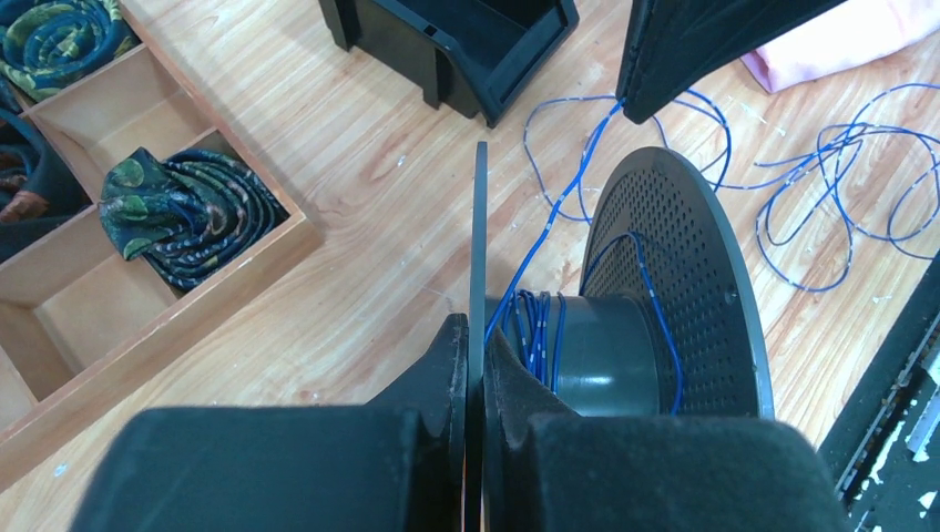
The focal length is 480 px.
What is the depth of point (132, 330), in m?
0.310
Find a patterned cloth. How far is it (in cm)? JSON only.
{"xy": [187, 207], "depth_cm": 27.6}
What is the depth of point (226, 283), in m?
0.286
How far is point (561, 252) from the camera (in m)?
0.347
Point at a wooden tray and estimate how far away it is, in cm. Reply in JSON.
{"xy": [99, 324], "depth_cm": 31.0}
